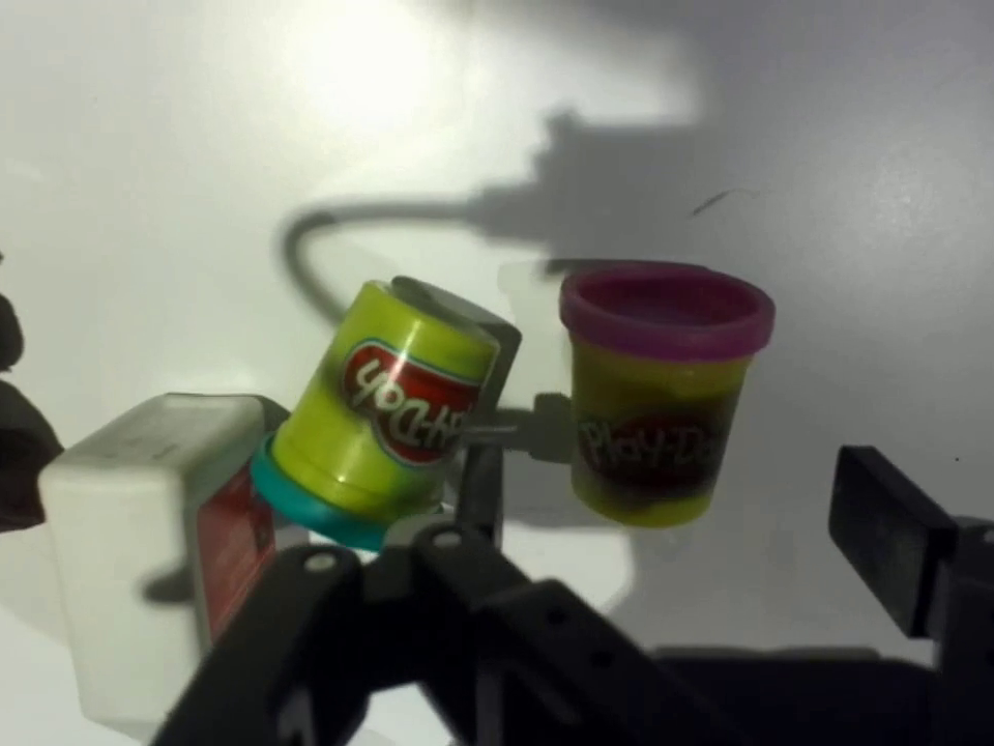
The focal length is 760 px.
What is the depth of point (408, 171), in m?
0.201
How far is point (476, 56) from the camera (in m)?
0.191
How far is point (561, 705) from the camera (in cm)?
8.2
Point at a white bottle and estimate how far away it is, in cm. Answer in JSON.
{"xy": [152, 506], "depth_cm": 17.2}
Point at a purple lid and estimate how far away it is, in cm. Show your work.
Location: (626, 314)
Edge pixels: (561, 302), (773, 320)
Apparent size = sqrt((773 - 561)^2 + (320 - 302)^2) = 213 px
Physical size: about 4.8 cm
Distance = focal length * physical size / apparent size = 760 * 4.8 / 213 = 17.1 cm
